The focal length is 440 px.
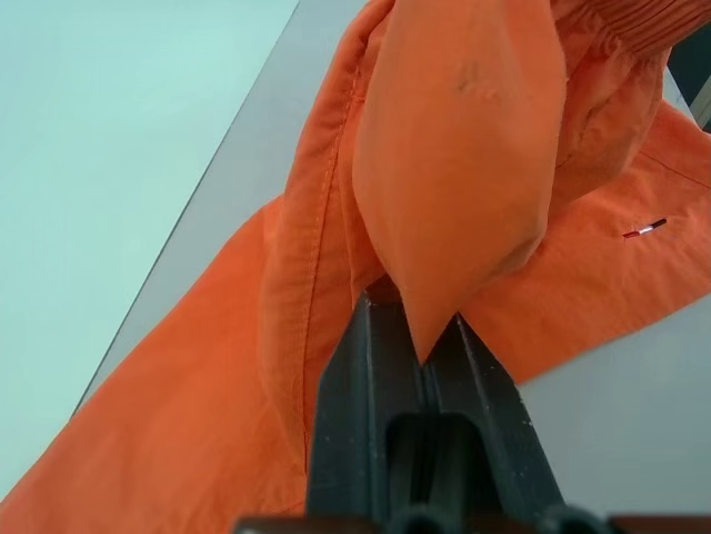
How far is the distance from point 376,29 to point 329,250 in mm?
50

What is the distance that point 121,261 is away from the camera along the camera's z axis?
0.296 metres

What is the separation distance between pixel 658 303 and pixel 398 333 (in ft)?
0.757

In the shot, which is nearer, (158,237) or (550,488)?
(550,488)

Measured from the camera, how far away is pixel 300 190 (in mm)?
98

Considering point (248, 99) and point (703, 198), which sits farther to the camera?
point (248, 99)

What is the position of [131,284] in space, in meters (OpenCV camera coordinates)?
(-0.146, 0.012, 0.285)

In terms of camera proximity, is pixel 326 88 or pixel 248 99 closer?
pixel 326 88

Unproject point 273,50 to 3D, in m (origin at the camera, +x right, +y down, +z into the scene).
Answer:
(-0.084, -0.226, 0.458)

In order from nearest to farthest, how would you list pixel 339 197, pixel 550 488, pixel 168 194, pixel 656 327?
pixel 550 488
pixel 339 197
pixel 656 327
pixel 168 194

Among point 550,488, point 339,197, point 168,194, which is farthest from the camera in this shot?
point 168,194

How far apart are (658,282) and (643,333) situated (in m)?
0.033

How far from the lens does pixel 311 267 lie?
9.7cm

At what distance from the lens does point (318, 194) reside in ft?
0.317

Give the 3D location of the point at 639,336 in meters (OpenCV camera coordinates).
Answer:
(0.151, 0.038, 0.228)

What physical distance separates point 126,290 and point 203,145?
0.486 ft

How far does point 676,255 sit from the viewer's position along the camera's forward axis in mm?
245

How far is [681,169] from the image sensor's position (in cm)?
27.1

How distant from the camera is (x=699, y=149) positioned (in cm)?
27.1

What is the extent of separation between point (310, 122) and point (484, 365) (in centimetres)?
6.6

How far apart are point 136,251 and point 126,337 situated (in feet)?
0.227

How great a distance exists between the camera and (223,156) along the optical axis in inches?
14.06

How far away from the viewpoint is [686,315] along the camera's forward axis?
0.790 ft
